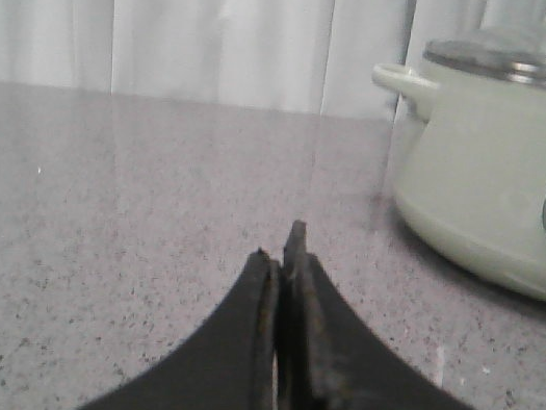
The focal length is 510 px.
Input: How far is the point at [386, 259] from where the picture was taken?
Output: 35.6 cm from the camera.
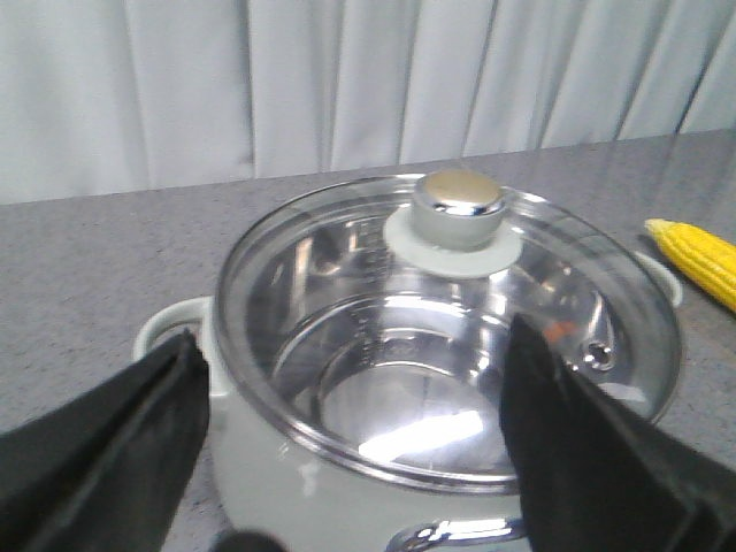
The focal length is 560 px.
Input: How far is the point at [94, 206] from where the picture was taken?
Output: 61.1 cm from the camera.
